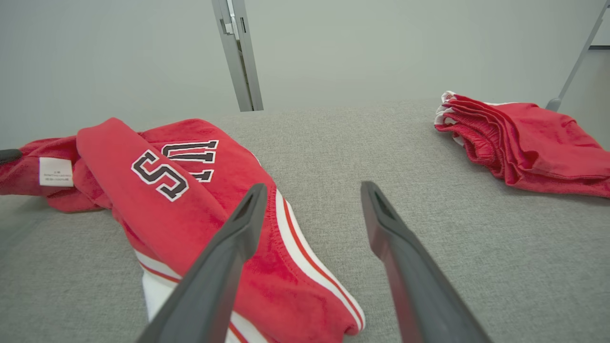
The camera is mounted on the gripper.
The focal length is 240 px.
What's nearer the camera in this picture, the grey post seen at (234, 53) or pixel (60, 296)? I'd say pixel (60, 296).
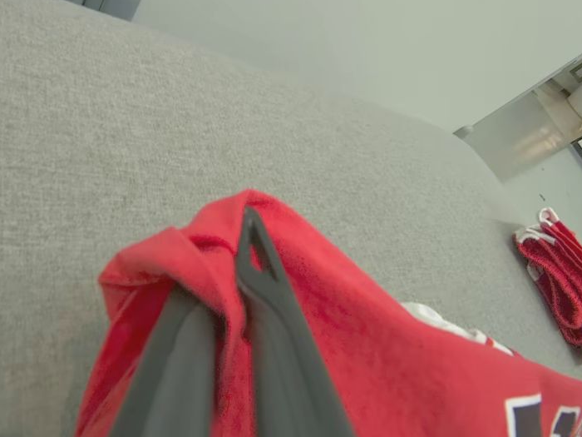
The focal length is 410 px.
What's nearer the camera in this picture, pixel (430, 207) or pixel (493, 96)? I'd say pixel (430, 207).
